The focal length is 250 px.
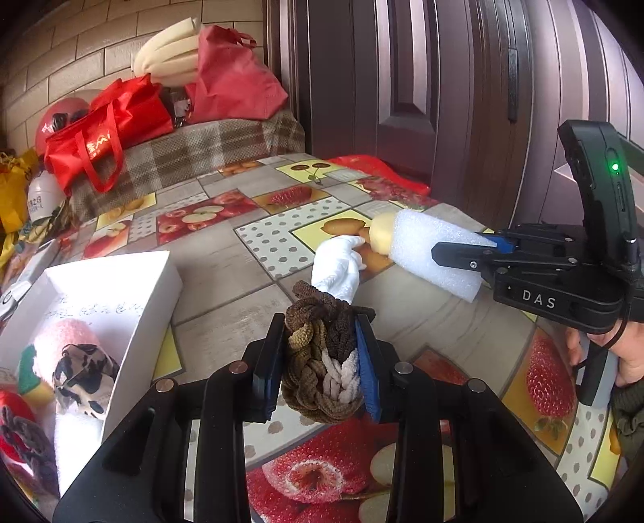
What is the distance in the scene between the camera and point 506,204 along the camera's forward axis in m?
0.347

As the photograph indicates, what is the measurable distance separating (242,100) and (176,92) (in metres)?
0.298

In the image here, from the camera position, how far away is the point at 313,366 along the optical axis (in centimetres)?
9.5

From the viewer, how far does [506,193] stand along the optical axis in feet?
1.113

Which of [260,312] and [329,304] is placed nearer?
[329,304]

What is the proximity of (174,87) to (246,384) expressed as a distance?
88.5 cm

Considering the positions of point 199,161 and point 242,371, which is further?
point 199,161

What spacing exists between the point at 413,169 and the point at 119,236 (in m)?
0.734

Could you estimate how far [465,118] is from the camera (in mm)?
433

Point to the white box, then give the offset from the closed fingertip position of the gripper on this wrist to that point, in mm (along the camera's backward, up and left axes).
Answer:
[141,290], offset (-73, 7, 179)

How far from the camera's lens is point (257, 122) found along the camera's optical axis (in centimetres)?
59.0

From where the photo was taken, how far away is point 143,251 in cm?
27.6

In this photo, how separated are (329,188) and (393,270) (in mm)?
214

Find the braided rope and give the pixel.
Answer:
(322,362)

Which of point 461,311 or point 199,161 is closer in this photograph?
point 461,311

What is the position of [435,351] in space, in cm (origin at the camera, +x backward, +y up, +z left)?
(-15.9, -6.4, -8.5)

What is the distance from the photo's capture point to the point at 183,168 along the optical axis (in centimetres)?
57.5

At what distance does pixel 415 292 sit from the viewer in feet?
0.690

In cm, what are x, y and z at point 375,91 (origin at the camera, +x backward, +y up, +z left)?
(-62.9, 54.2, -18.0)
